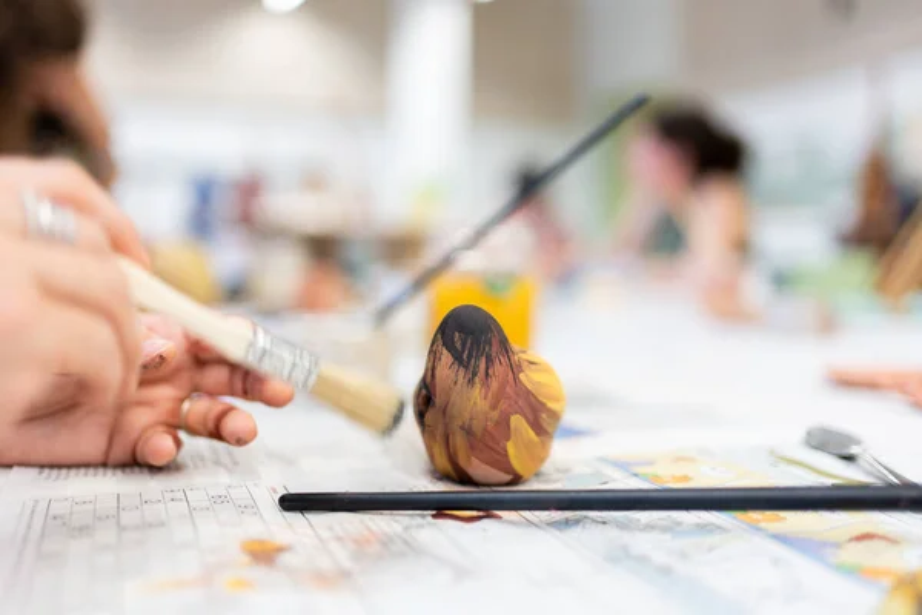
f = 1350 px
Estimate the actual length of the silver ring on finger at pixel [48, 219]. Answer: 0.8 in
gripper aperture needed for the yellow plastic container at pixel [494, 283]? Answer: 2.6 in
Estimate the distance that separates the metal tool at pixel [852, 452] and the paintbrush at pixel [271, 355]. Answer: 9.1 in
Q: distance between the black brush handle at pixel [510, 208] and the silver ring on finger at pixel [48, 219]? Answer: 10.3 in
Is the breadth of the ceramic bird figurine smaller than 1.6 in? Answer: no
